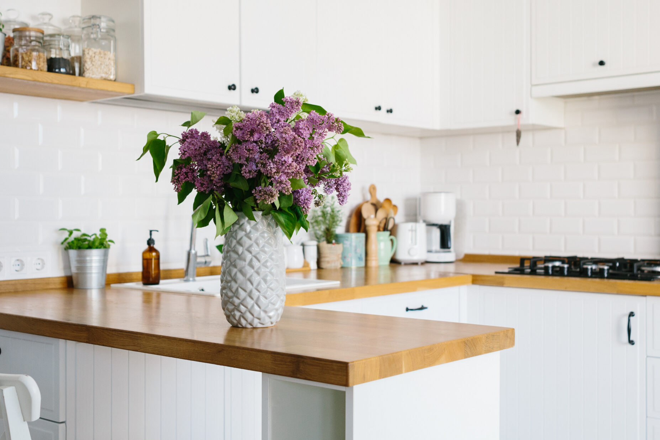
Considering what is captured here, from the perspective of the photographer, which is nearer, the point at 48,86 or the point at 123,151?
the point at 48,86

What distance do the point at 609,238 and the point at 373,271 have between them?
110 cm

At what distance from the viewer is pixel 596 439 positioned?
2.90 metres

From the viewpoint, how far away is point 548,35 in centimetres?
343

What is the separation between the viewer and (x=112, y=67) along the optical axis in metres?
2.51

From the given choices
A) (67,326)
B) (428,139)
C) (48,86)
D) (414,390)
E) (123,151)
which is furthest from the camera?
(428,139)

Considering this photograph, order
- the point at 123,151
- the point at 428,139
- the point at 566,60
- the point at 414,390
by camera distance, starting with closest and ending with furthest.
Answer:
the point at 414,390 → the point at 123,151 → the point at 566,60 → the point at 428,139

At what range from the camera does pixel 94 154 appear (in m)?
2.75

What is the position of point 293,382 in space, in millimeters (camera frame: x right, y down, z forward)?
(-67, 296, 1398)

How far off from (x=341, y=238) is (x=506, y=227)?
90 centimetres

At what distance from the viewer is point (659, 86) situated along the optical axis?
126 inches

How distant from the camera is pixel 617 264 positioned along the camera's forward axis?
3192 mm

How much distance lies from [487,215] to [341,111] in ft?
3.71

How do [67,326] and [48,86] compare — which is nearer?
[67,326]

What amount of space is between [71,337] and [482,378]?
915 mm

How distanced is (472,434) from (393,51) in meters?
2.27

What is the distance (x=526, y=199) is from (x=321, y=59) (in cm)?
133

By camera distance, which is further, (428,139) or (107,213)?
(428,139)

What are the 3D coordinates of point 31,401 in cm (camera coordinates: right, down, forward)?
(-49, 30, 124)

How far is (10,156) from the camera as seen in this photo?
2505 millimetres

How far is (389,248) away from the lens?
372 cm

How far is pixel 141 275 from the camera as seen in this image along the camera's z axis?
2857mm

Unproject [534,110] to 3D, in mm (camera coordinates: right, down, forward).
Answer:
(917, -495, 3504)
